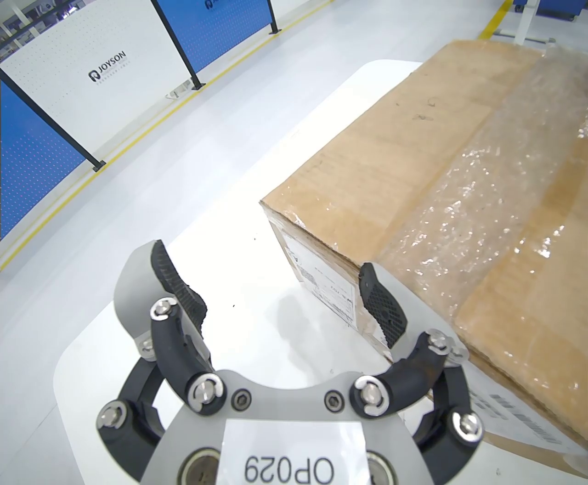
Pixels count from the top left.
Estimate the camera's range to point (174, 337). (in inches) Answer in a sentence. Point (174, 337) has a depth from the camera of 2.7 in.
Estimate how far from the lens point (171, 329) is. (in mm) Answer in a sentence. Looking through the camera, point (171, 329) is about 69 mm away.
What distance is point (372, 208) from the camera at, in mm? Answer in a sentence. Looking through the camera, point (372, 208) is about 139 mm away.
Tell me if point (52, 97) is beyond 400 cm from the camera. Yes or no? no
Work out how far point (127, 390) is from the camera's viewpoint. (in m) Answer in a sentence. Point (127, 390) lies at roughly 0.070 m from the camera.
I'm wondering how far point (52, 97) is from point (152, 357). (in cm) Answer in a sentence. The distance of point (152, 357) from point (52, 97) is about 278.0 cm.
